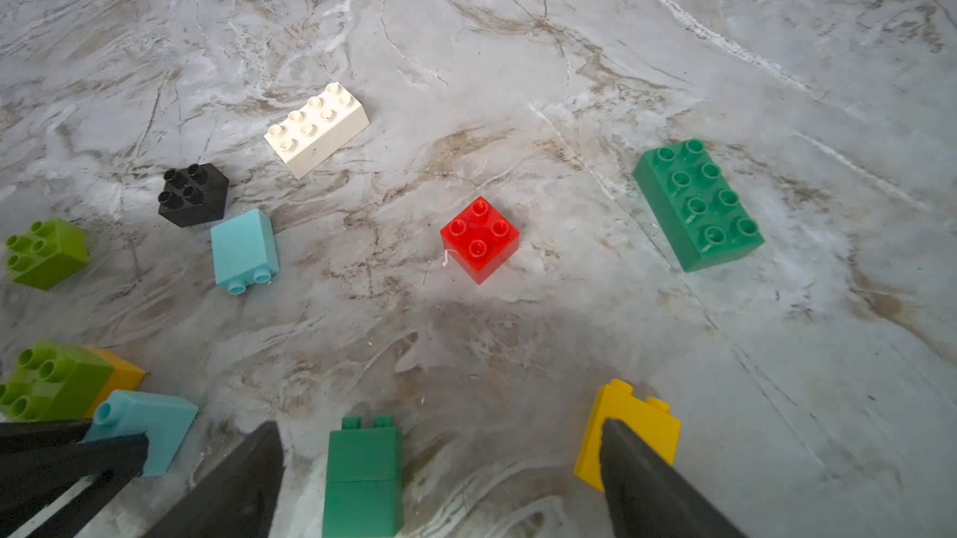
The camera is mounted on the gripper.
If the yellow brick seen at (x=647, y=416) and the white brick seen at (x=319, y=128) were slid sideways until both sat on one line of sight from the camera, which would block the view of the other, the white brick seen at (x=319, y=128) or the yellow brick seen at (x=647, y=416)? -> The yellow brick
If a wiper moved leftward across the whole photo, which would it pass later, the white brick seen at (x=319, y=128) or the yellow brick seen at (x=647, y=416)? -> The white brick
If the photo is trimmed a little at a time from the top, which of the yellow brick seen at (x=647, y=416) or the white brick seen at (x=319, y=128) gets cut off first? -> The white brick
Would moving the white brick seen at (x=319, y=128) a bit to the left, as the camera sees it, bring it sideways closer to the yellow brick seen at (x=647, y=416)? -> No
To make the white brick seen at (x=319, y=128) as far from the camera as the yellow brick seen at (x=647, y=416), which way would the white brick seen at (x=319, y=128) need to move, away from the camera or toward the camera? -> Toward the camera
To drag the square light blue brick seen at (x=243, y=239) away from the centre of the photo, which way should it be pulled, left or right? -> Left
